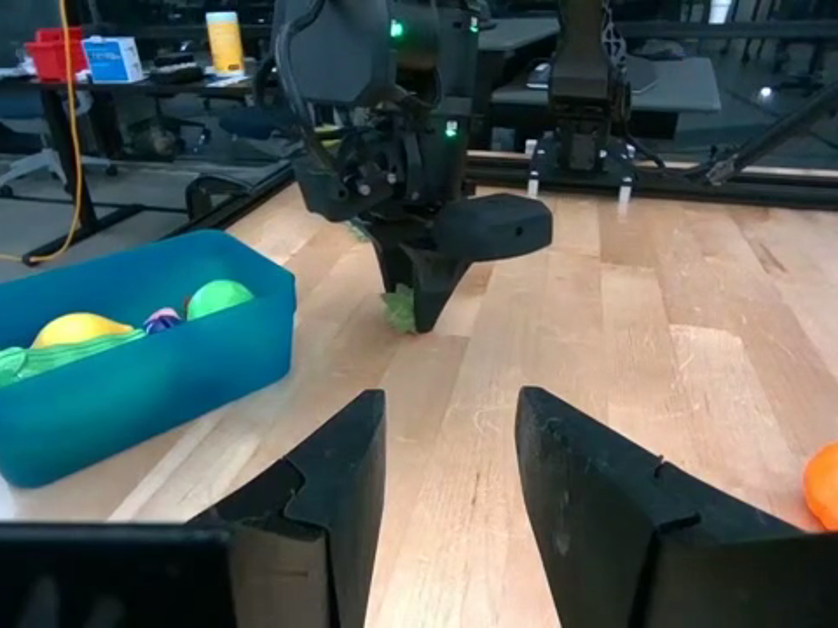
distance, fingertips to the blue tupperware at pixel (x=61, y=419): 24.6 centimeters
